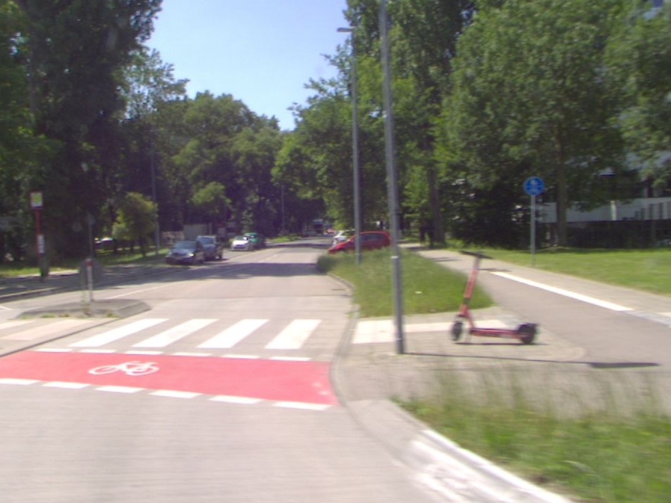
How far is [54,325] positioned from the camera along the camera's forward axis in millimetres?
12887

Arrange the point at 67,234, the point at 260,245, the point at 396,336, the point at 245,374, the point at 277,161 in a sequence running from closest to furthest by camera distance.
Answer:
1. the point at 245,374
2. the point at 396,336
3. the point at 67,234
4. the point at 277,161
5. the point at 260,245

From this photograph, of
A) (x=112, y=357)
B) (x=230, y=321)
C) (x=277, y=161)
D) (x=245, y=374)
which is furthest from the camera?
(x=277, y=161)

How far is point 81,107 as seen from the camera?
3917 centimetres

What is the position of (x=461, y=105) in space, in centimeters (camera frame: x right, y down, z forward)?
(584, -665, 3587)

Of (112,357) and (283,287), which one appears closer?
(112,357)

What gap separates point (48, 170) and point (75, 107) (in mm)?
3802

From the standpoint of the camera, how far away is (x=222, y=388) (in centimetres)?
766

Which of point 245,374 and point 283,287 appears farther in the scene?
point 283,287

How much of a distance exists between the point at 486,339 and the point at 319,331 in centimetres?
332

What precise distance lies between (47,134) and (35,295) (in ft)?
63.1

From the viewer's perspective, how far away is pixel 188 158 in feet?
256

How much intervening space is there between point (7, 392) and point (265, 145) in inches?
2833

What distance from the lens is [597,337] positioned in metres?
10.4

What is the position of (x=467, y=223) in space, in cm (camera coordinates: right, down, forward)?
(839, -172, 4907)

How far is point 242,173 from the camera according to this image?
78.5 meters

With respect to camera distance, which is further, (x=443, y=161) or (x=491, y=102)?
(x=443, y=161)

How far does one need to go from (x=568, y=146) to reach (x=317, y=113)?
65.1 ft

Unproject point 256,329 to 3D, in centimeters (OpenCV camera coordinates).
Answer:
(-141, 131, 1270)

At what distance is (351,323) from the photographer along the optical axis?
13.4m

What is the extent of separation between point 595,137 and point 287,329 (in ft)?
102

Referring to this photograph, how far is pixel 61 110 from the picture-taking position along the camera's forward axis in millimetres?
38228

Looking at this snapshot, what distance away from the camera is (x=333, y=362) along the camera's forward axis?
30.8 ft
